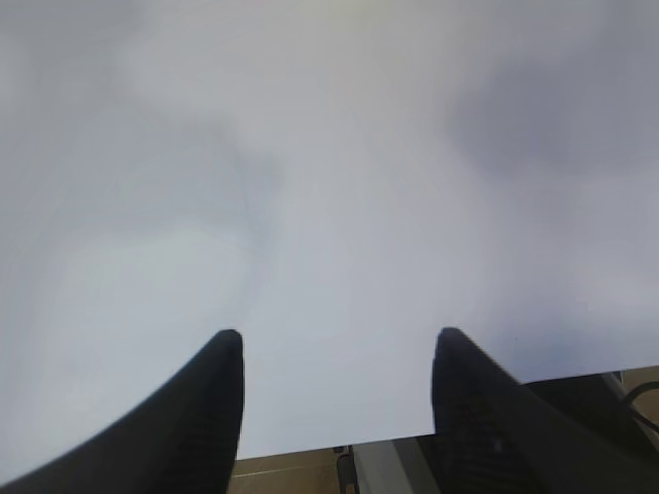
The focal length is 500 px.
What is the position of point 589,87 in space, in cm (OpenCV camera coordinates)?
(16.1, -8.8, 31.6)

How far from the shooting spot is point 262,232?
0.31m

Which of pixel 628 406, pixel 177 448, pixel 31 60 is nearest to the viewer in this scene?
pixel 177 448

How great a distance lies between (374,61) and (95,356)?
246mm

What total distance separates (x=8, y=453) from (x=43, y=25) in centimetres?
25.6

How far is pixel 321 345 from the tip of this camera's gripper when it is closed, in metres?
0.20

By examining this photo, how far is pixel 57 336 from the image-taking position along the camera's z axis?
1.004 ft

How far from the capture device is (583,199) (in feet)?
1.04

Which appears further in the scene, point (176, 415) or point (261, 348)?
point (261, 348)

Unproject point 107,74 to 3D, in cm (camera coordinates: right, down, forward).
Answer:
(-13.1, -9.2, 30.1)

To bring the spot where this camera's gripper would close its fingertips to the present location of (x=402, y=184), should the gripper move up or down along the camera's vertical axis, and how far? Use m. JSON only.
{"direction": "up", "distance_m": 0.060}

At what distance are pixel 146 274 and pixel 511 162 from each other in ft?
0.77

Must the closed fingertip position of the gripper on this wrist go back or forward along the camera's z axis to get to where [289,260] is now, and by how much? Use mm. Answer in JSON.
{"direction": "forward", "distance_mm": 191}

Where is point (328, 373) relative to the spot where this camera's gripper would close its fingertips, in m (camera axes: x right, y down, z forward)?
(-0.003, 0.057, 0.195)

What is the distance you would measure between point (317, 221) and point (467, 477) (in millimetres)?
223

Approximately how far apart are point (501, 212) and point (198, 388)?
0.27 m

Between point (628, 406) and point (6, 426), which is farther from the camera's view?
point (628, 406)

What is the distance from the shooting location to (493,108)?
0.31m

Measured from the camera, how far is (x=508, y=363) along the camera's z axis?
0.32 meters

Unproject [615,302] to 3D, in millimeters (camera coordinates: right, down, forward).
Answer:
(180, 45, 322)

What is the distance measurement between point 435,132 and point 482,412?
0.802 feet

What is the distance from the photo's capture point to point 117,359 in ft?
1.01

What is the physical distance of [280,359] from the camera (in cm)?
31.4

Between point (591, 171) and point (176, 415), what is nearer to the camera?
point (176, 415)

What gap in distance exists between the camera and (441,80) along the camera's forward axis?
1.020 ft

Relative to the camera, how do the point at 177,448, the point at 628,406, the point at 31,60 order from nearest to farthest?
the point at 177,448 → the point at 31,60 → the point at 628,406

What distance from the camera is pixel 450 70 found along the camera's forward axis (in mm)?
311
